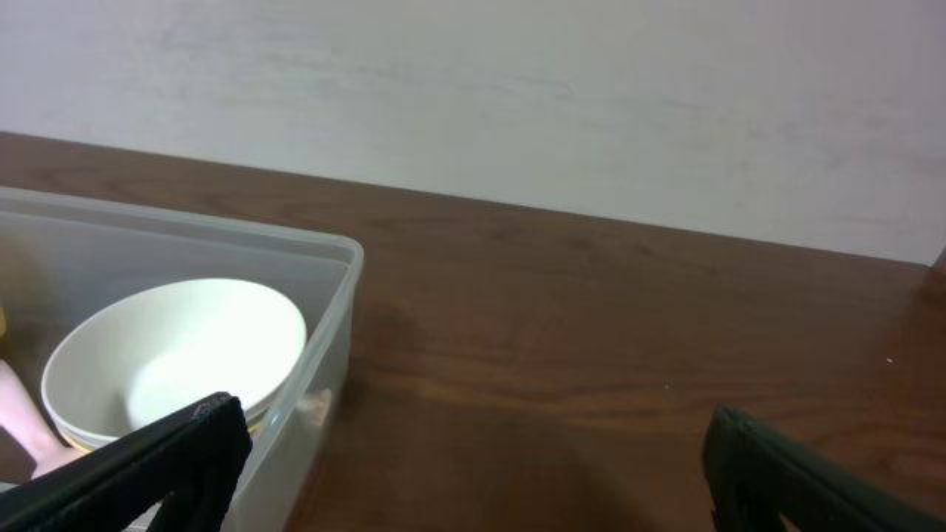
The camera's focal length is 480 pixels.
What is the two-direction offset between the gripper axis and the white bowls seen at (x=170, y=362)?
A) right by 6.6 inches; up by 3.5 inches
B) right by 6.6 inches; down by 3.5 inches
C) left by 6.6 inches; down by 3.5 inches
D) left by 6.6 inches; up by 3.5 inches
C) left by 6.6 inches; down by 3.5 inches
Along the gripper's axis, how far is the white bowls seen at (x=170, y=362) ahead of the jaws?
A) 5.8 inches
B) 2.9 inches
A) 5.8 inches
